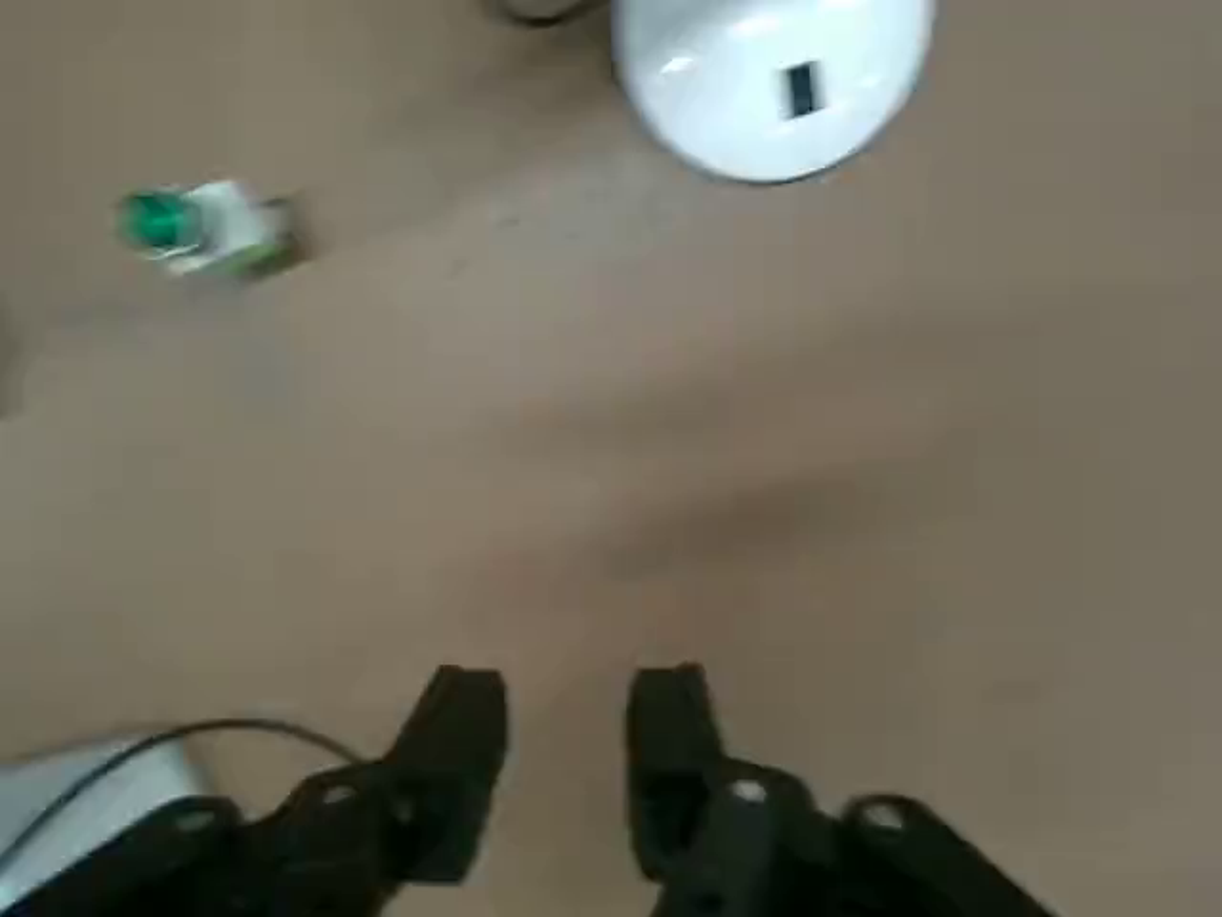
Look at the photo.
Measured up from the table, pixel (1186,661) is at 0.0 cm.
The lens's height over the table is 38.1 cm.
